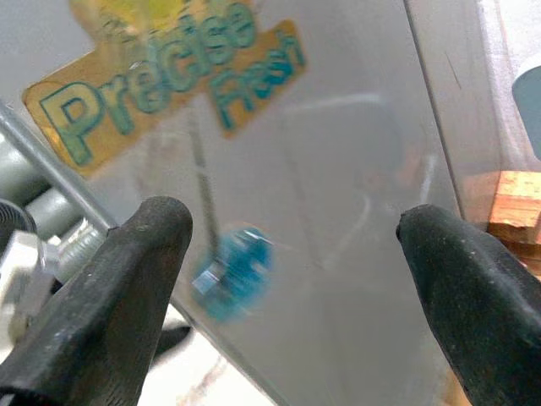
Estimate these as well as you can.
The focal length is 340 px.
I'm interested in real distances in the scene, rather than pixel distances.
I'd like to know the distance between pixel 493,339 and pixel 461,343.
Roughly 1.0 centimeters.
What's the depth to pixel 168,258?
Roughly 8.2 centimeters.
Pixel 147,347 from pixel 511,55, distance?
Roughly 83.2 centimeters.
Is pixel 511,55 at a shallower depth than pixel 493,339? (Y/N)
N.
